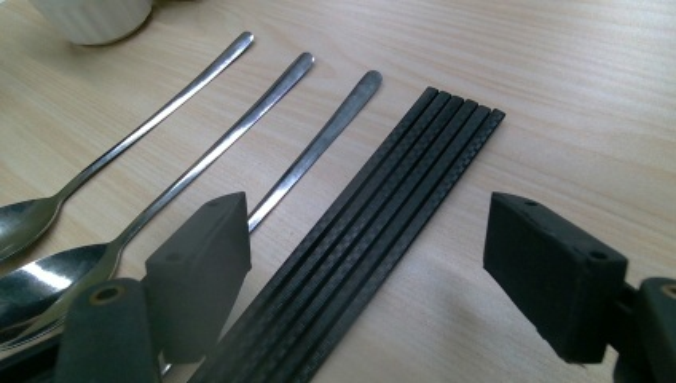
what is distance of the spot at pixel (461, 361) to the camera
(in meters) Answer: Estimated at 0.112 meters.
What's the camera depth reading for the spot at pixel (515, 173) in meters? Answer: Approximately 0.145 meters.
Between the spot at pixel (55, 281) and the spot at pixel (168, 286), which is further from where the shot was taken? Answer: The spot at pixel (55, 281) is further away.
Of the spot at pixel (459, 147) and the spot at pixel (391, 21), which has the smaller depth? Answer: That would be the spot at pixel (459, 147).
